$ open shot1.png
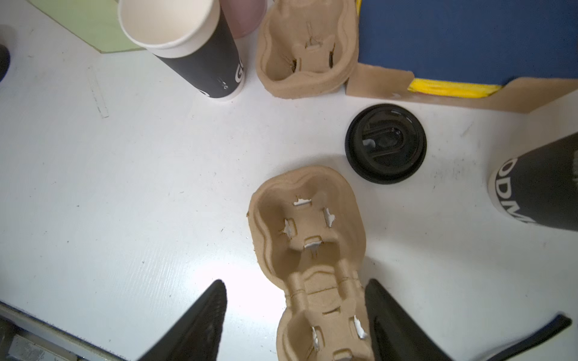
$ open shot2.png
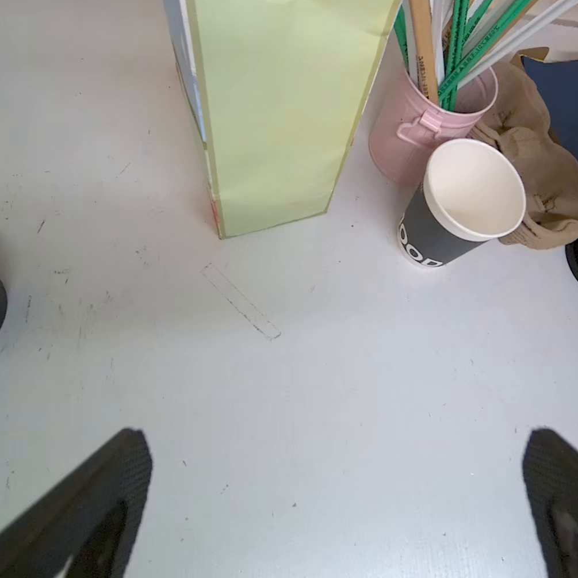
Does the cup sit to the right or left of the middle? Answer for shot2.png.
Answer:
Right.
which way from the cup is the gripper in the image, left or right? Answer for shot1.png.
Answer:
Right.
